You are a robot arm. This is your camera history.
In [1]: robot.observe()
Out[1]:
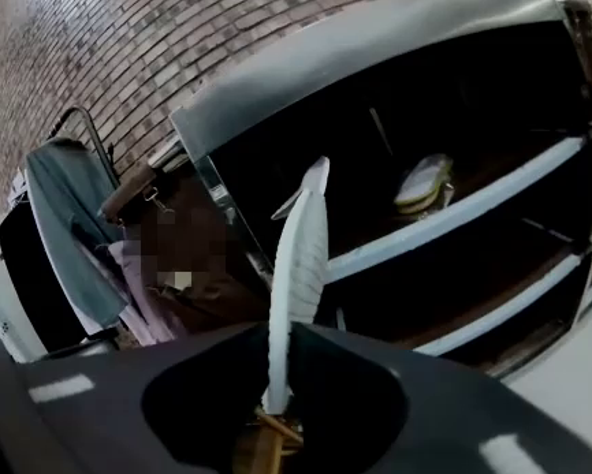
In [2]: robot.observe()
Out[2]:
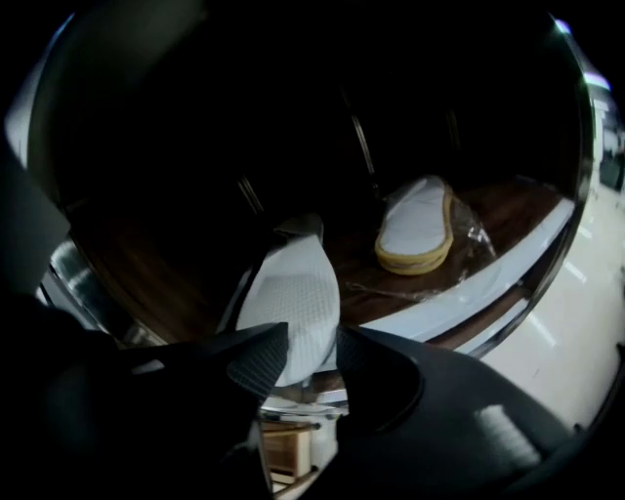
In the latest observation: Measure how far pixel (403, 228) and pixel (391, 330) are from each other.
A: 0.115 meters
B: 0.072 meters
A: 0.115 meters

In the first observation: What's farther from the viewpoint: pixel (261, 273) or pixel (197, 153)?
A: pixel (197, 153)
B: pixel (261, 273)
B: pixel (261, 273)

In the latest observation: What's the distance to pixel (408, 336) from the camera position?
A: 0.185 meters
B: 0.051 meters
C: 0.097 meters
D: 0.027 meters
C: 0.097 meters

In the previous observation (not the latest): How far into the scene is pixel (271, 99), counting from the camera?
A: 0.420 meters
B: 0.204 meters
B: 0.204 meters

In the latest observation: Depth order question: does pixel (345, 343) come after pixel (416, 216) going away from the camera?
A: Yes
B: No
B: No

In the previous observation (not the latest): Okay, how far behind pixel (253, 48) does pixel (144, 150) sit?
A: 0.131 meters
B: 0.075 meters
A: 0.131 meters

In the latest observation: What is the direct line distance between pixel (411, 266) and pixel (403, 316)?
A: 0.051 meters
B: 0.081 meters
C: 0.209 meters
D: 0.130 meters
A: 0.051 meters

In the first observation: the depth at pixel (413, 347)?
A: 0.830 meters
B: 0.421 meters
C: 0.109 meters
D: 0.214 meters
B: 0.421 meters

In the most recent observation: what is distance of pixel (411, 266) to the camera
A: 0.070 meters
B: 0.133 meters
B: 0.133 meters

